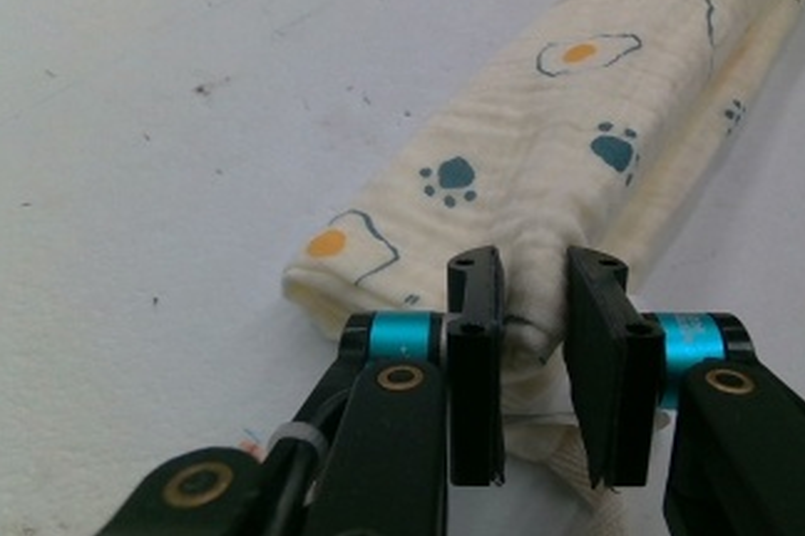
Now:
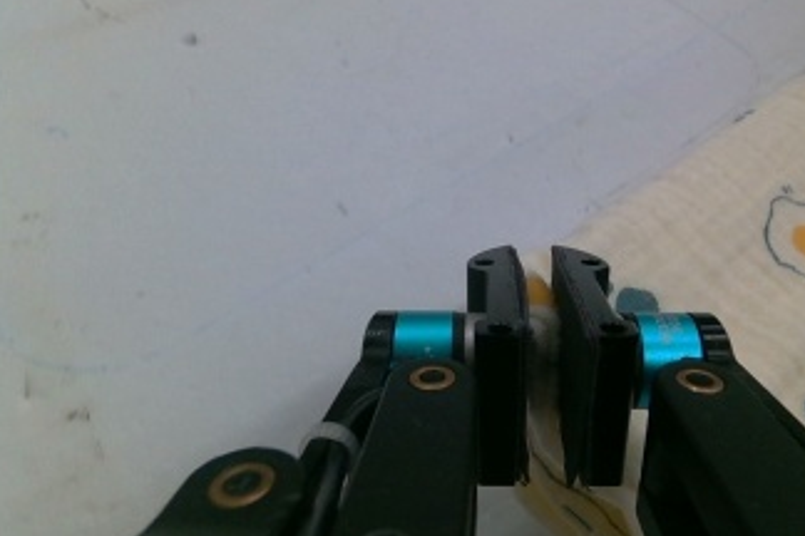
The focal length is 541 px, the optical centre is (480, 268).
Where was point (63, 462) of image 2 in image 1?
out of view
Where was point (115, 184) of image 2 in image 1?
out of view
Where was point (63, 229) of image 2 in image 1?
out of view
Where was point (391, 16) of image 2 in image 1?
out of view
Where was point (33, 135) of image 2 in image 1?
out of view
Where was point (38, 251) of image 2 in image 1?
out of view
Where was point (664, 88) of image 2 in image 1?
out of view
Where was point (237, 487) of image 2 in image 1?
on the gripper
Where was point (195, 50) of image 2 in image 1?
out of view
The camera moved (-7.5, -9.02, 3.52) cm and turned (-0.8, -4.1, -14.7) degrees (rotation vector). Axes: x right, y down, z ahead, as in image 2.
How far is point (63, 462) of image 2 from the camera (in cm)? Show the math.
In image 1: out of view, so can't triangulate
Estimated depth ≈ 12.1 cm
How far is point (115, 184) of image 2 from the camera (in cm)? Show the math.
In image 1: out of view, so can't triangulate
Estimated depth ≈ 16.4 cm
